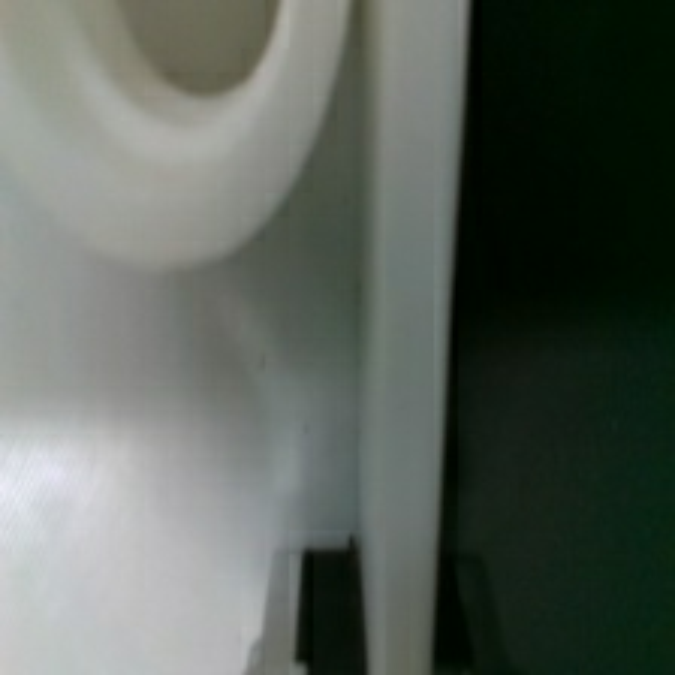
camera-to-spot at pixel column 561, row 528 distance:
0.099 m
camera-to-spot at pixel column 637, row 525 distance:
0.100 m
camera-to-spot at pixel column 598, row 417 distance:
0.094 m
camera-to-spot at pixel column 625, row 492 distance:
0.098 m
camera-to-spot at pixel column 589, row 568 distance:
0.102 m
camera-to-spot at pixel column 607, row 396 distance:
0.093 m
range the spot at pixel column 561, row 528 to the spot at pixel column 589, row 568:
0.009 m
